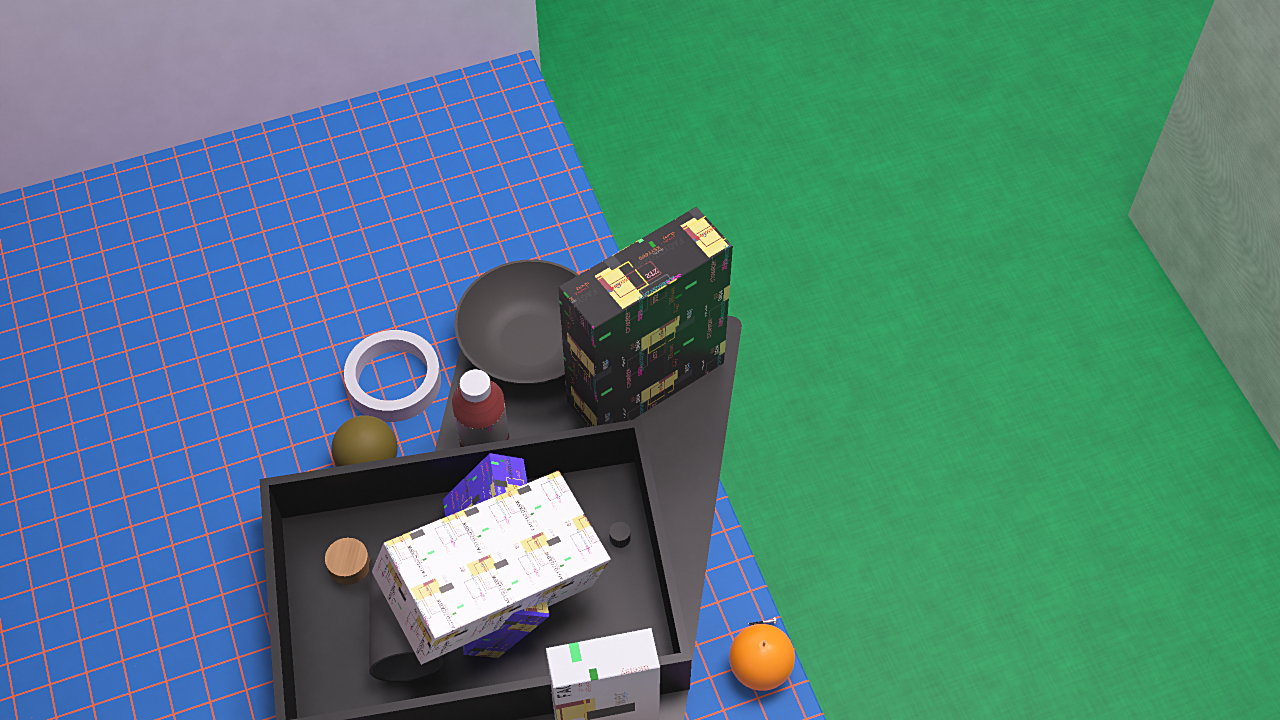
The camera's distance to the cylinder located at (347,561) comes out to 1.66 metres.
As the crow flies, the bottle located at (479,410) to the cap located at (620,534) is 0.19 metres.
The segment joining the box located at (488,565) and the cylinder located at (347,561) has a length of 0.20 metres.
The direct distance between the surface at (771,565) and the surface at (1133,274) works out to 0.87 metres.
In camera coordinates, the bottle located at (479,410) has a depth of 1.67 metres.
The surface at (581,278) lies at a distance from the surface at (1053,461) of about 1.40 metres.
